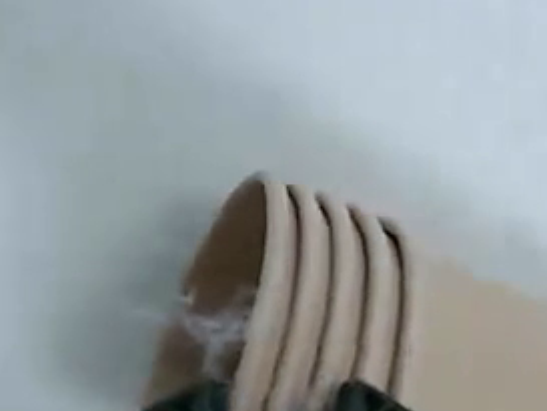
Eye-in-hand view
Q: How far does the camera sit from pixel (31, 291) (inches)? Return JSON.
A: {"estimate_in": 7.5}
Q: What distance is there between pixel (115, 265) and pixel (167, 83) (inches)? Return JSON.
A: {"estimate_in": 1.6}
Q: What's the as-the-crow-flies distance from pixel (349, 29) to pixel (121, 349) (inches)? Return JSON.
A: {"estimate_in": 3.2}
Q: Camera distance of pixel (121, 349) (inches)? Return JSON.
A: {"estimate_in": 7.7}
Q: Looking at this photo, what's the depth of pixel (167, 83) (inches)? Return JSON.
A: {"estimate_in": 6.9}
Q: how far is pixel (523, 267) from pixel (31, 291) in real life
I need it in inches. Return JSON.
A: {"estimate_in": 4.1}
